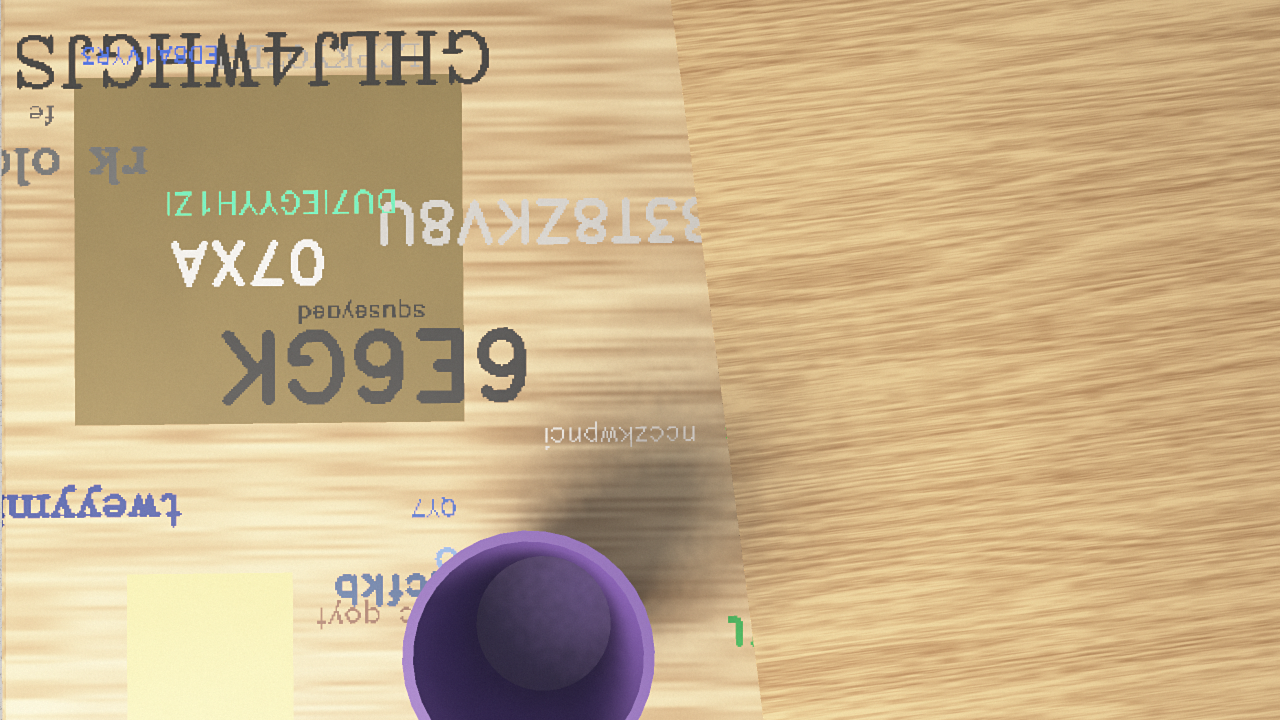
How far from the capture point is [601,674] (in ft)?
1.763

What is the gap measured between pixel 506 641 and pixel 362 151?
0.163 meters

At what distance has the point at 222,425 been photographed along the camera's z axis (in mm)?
558

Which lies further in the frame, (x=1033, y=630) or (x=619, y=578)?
(x=1033, y=630)

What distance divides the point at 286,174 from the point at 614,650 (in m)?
0.184

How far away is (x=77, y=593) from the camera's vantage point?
0.557 m

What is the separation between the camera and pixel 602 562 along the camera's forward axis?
0.479 metres

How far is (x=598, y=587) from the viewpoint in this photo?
1.814ft

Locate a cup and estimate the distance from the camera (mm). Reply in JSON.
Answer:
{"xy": [528, 635], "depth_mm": 552}

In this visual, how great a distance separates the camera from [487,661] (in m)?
0.551

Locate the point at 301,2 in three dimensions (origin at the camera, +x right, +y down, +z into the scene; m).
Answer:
(-0.109, -0.115, 0.562)

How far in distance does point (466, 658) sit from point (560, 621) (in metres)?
0.035

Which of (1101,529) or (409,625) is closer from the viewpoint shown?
(409,625)

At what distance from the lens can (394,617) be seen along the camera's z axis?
1.826ft

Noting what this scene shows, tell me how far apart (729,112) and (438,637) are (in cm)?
19.0

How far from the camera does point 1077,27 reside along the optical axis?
56.1 cm

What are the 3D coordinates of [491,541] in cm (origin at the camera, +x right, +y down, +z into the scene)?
(-4.1, 5.0, 47.9)
